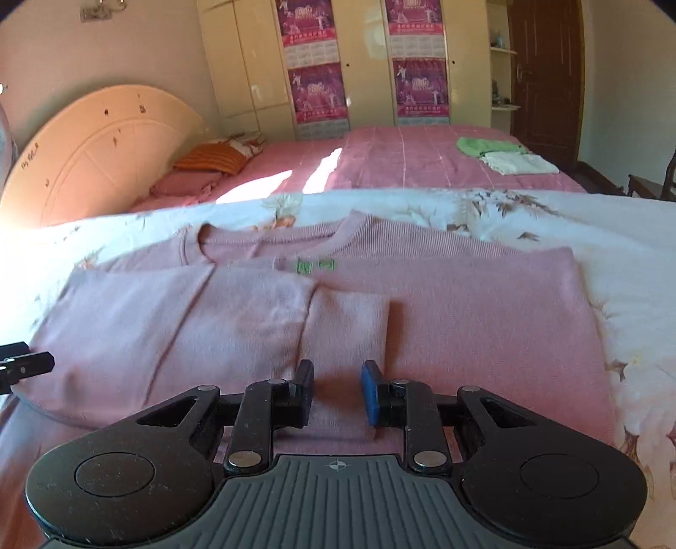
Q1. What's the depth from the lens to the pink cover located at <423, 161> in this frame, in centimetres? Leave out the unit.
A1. 109.6

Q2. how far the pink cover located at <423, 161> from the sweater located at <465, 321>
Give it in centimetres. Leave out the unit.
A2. 107.9

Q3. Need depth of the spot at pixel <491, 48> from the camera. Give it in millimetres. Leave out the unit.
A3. 1551

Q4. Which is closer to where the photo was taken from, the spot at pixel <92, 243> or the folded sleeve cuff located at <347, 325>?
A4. folded sleeve cuff located at <347, 325>

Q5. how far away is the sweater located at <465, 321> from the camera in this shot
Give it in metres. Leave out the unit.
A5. 0.181

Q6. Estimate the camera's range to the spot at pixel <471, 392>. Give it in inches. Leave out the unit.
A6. 3.3

